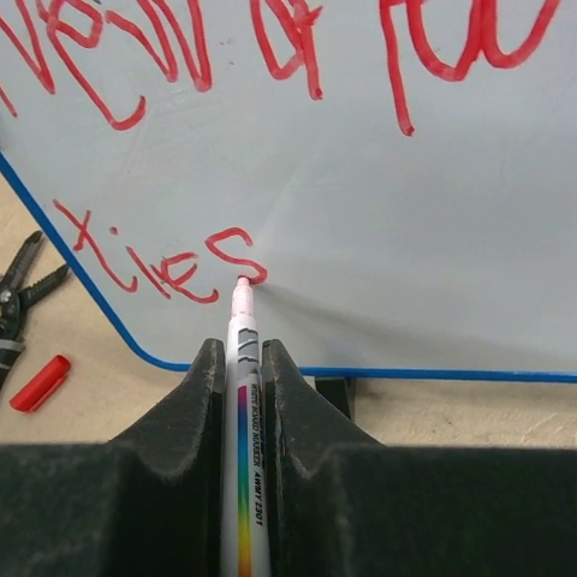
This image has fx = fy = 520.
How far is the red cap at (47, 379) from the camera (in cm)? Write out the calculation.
True size ≈ 4.2 cm
Opposite edges: (17, 410), (68, 360)
Apparent size = √((68 - 17)² + (410 - 360)²) = 71 px
Distance = focal length · true size / apparent size = 520 · 4.2 / 71 = 30.8 cm
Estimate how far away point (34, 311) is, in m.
0.345
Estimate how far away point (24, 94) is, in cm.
16.5
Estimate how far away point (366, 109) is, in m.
0.141
